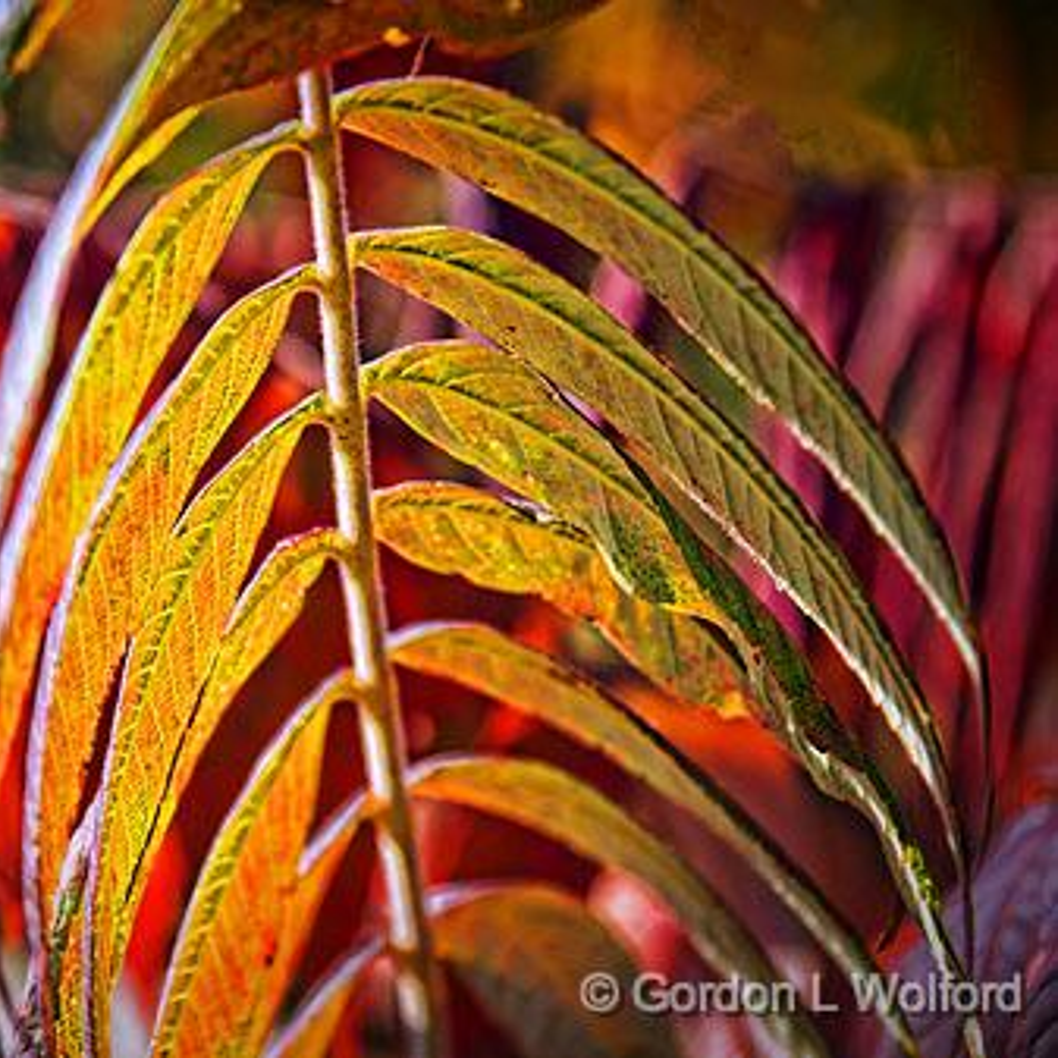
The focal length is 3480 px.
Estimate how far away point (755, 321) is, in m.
0.449
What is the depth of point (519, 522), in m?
0.489
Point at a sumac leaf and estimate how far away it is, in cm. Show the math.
Position in the image: (130, 569)
Opposite edges: (29, 933), (287, 274)
Apparent size = √((287 - 29)² + (933 - 274)²) = 708 px
Real size ≈ 9.0 cm
Depth = focal length · real size / apparent size = 3480 · 9.0 / 708 = 44.2 cm
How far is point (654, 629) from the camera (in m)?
0.496
